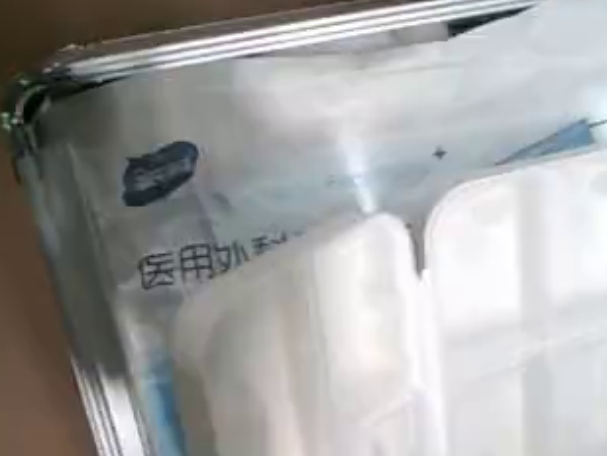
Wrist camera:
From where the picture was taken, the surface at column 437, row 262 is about 9 in away.
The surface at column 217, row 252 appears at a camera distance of 9 in.
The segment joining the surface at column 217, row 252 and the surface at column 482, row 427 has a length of 4 in.
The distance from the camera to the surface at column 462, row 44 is 9 in.
